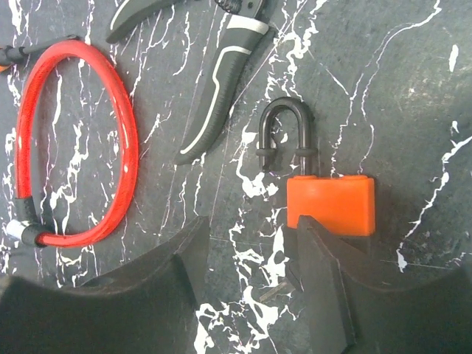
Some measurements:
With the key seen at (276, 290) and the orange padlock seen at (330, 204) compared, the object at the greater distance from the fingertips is the key.
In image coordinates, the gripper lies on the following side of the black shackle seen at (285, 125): left.
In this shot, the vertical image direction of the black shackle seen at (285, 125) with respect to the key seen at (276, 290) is up.
